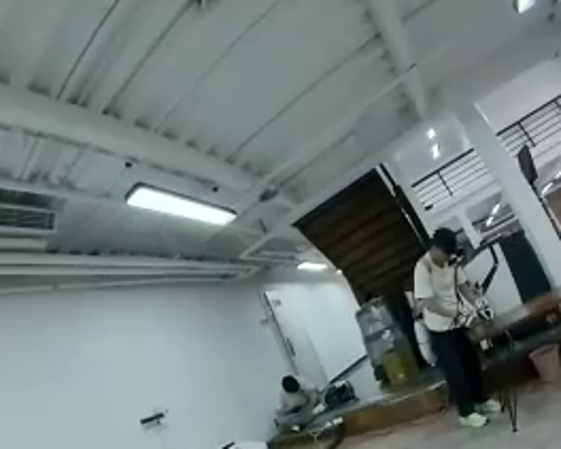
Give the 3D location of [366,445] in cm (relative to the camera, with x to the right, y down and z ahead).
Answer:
(89.7, 203.9, 260.9)

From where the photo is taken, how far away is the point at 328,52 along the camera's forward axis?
88.53 inches

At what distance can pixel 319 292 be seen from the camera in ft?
21.231

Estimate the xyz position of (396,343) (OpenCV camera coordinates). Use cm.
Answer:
(141.8, 136.2, 363.7)

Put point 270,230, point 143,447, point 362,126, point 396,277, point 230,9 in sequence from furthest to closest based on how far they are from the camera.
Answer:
point 396,277 > point 270,230 > point 362,126 > point 143,447 > point 230,9

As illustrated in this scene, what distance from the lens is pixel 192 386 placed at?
302.3cm

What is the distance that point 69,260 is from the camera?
2.237 metres

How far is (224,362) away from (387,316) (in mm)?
2117

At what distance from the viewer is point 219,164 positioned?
2.663m

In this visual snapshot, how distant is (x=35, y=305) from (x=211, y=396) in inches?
81.80

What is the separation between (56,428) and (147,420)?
33.11 inches

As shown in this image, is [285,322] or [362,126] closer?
[362,126]

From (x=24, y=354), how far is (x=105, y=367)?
0.731 metres

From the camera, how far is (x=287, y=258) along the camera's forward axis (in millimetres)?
4887

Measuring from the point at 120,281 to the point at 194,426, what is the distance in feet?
5.492

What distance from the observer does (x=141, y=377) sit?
2.608 m

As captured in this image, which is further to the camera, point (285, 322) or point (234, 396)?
point (285, 322)

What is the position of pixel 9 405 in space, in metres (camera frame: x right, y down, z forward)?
(-1.950, 1.242, 1.577)

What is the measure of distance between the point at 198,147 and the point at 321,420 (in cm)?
312.9

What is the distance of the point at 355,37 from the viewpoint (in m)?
2.224

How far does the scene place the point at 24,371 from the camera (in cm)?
181.9

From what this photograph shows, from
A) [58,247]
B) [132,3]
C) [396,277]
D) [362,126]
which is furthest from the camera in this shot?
[396,277]

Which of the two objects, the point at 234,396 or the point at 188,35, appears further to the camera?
the point at 234,396
